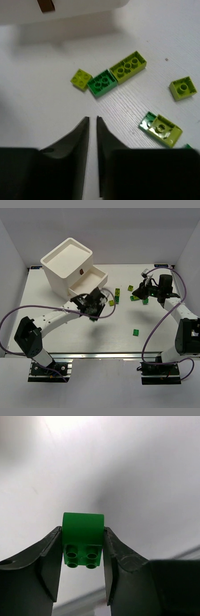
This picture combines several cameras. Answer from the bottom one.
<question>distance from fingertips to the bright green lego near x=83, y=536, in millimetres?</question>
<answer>about 13 mm</answer>
